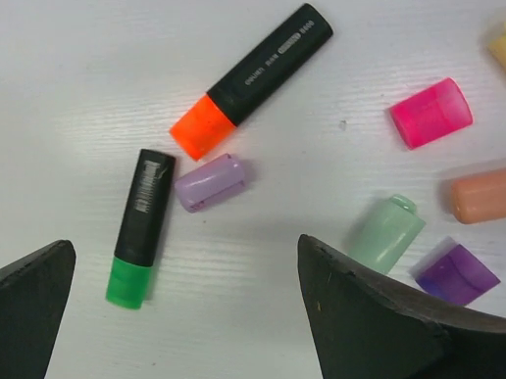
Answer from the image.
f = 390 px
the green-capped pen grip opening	2.7 cm
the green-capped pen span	10.4 cm
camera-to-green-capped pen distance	24.5 cm
